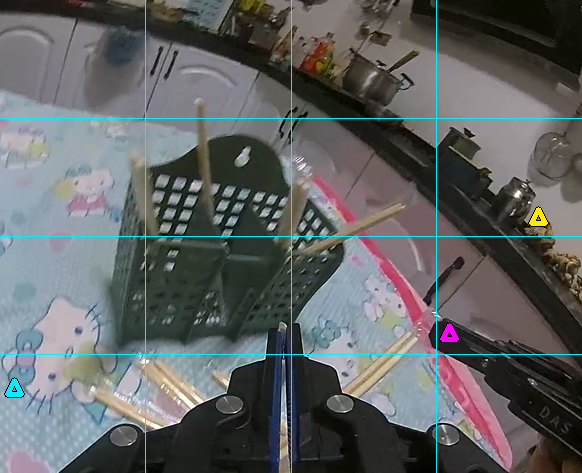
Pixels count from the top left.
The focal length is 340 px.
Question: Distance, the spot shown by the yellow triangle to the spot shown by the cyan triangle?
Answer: 129.5 cm

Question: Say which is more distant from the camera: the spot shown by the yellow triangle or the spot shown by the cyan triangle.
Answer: the spot shown by the yellow triangle

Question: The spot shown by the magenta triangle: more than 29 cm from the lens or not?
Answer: no

